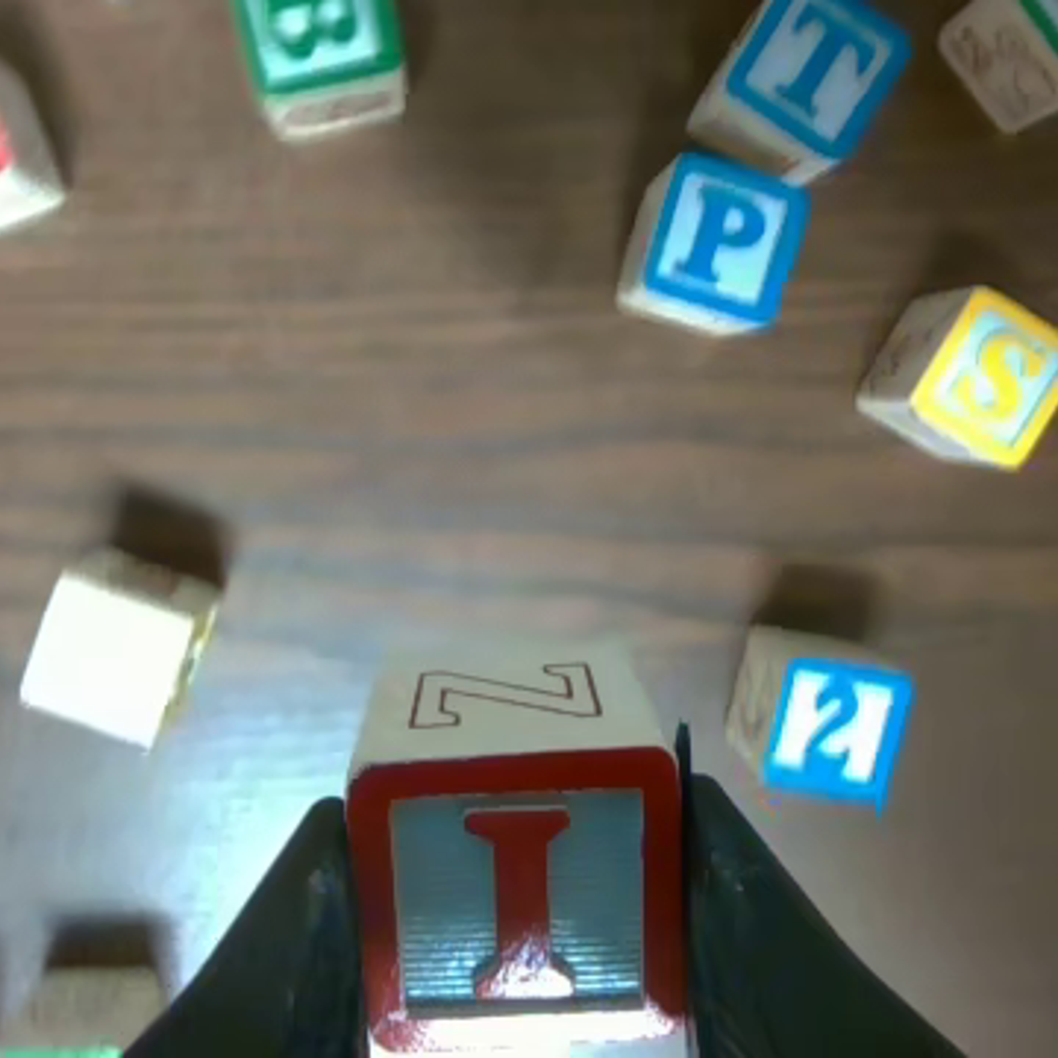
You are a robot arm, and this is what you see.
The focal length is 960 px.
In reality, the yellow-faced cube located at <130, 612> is 3 cm wide.
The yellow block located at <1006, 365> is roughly 3 cm across.
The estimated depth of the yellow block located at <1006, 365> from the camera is 21 cm.
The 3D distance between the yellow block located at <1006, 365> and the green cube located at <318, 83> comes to 16 cm.
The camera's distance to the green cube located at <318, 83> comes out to 19 cm.
